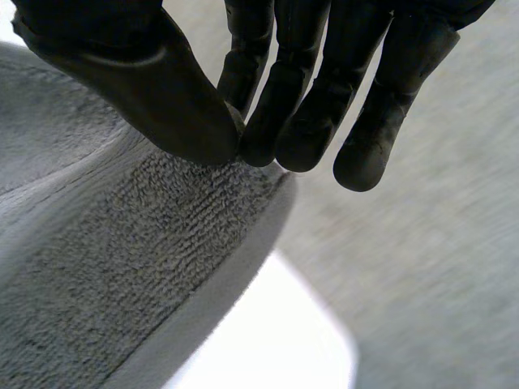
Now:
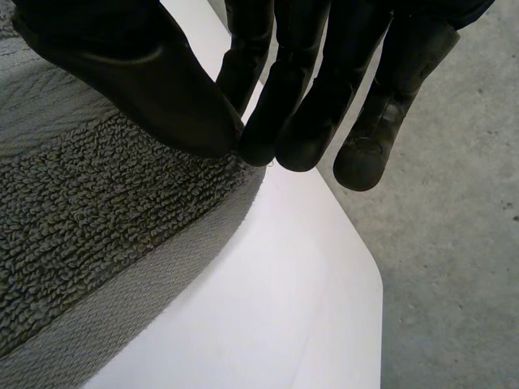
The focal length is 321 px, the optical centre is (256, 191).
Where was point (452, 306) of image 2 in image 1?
[421, 368]
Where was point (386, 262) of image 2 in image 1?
[360, 335]
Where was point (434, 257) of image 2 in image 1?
[395, 327]
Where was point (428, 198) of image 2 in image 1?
[378, 282]
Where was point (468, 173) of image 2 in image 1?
[401, 260]
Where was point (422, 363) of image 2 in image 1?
out of view
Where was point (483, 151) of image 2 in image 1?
[407, 244]
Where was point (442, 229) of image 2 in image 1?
[395, 304]
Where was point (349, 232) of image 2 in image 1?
[324, 315]
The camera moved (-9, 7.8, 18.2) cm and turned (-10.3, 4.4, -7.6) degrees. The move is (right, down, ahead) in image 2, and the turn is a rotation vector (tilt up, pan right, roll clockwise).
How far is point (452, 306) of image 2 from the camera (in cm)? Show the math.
Match in image 1: (421, 368)
Lens distortion: small
Without the rotation = (421, 368) rotated by (10.3, -4.4, 7.6) degrees = (361, 311)
Parallax in x = 361 - 452 = -91 px
Pixels from centre = 361 - 256 = 105 px
Depth = (focal length · move right - pixels from centre · move ahead) / parallax = (321 · (-9) - 105 · 18.2) / (-91) = (-2889 - 1911) / (-91) = -4800 / (-91) = 52.7 cm
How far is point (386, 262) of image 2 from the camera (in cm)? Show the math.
Match in image 1: (360, 335)
Lens distortion: small
Without the rotation = (360, 335) rotated by (10.3, -4.4, 7.6) degrees = (313, 278)
Parallax in x = 313 - 386 = -73 px
Pixels from centre = 313 - 256 = 57 px
Depth = (focal length · move right - pixels from centre · move ahead) / parallax = (321 · (-9) - 57 · 18.2) / (-73) = (-2889 - 1037.4) / (-73) = -3926.4 / (-73) = 53.8 cm
